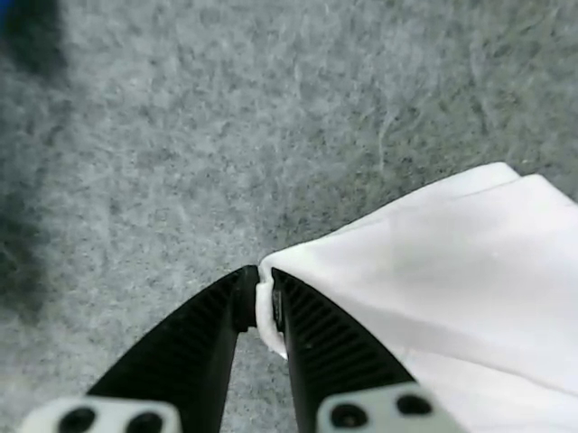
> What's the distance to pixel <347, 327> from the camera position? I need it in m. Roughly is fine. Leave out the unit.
0.10
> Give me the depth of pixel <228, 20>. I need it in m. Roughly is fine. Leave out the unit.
0.11
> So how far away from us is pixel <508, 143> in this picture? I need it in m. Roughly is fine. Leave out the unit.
0.12
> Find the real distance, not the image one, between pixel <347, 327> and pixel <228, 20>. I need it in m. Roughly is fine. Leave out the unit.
0.09
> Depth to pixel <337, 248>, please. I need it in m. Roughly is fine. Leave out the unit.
0.13
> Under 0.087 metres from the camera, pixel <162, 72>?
no
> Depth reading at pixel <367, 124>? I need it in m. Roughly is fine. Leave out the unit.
0.12
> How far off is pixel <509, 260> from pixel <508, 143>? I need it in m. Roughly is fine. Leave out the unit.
0.04
